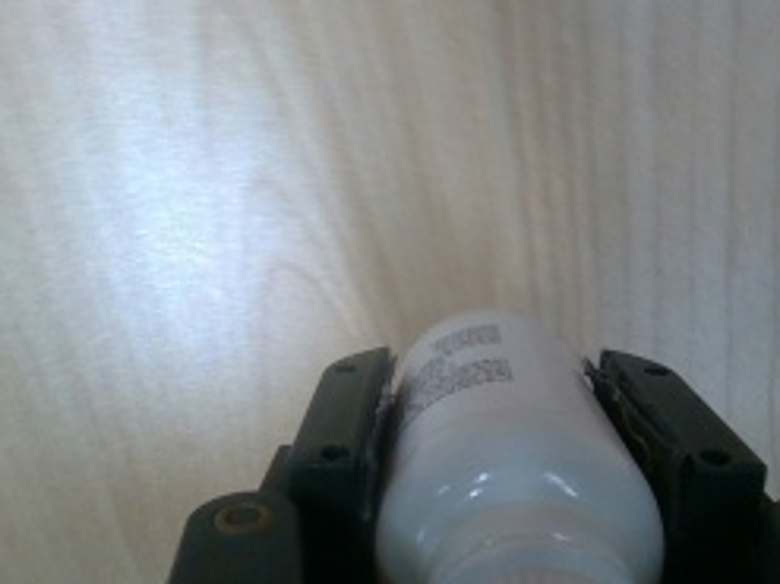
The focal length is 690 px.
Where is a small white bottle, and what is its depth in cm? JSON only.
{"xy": [522, 531], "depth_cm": 6.5}
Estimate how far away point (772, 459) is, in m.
0.147
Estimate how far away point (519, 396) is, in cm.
7.8
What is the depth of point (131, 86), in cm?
11.4
